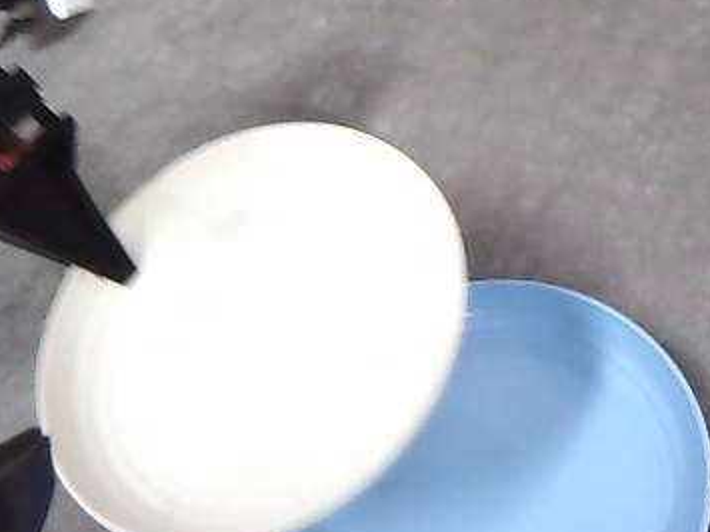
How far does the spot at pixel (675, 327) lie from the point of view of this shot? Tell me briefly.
Roughly 45 cm.
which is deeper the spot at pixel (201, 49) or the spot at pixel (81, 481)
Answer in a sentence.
The spot at pixel (201, 49) is the farther one.
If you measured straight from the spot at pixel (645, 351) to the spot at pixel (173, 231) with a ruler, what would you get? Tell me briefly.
Best guess: 23 cm.
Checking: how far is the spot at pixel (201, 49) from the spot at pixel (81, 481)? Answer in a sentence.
That's roughly 42 cm.
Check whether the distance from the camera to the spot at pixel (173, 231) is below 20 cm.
Nope.
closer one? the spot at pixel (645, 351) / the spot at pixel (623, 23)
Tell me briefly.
Should be the spot at pixel (645, 351).
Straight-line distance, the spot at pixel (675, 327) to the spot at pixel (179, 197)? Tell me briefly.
Best guess: 26 cm.
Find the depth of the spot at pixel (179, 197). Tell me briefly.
Close to 44 cm.
